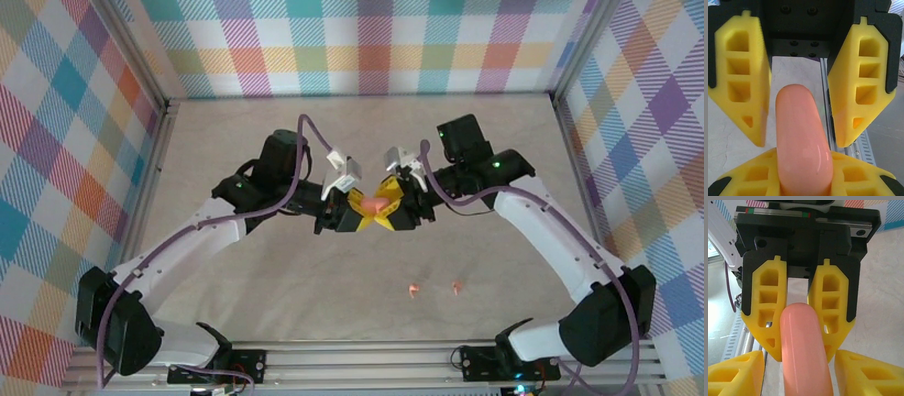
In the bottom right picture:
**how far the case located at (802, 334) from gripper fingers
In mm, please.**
22 mm

